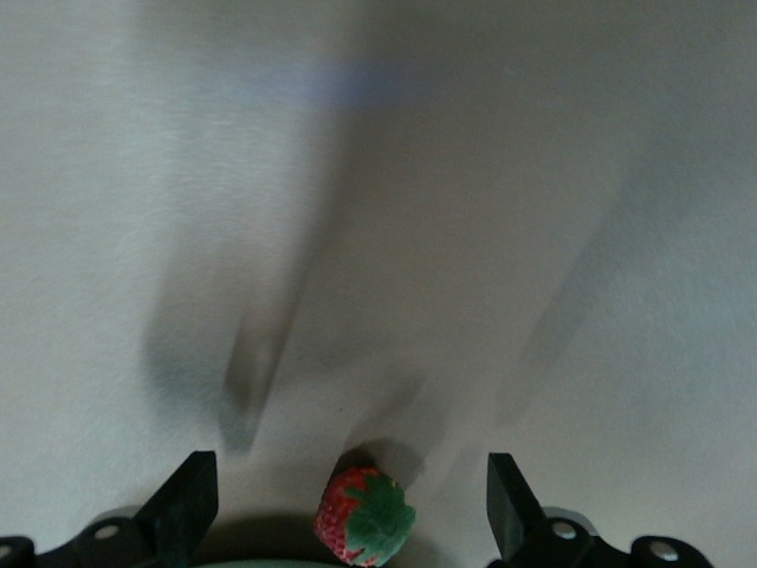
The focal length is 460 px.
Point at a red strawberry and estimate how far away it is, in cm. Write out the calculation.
Location: (363, 517)
Edge pixels: (331, 548), (396, 483)
Apparent span = sqrt((396 - 331)^2 + (548 - 483)^2) = 92 px
Actual span: about 3.1 cm
Distance = focal length * actual span / apparent span = 460 * 3.1 / 92 = 15.5 cm
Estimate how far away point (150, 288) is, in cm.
13.2
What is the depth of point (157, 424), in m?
0.15
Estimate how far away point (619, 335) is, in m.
0.15
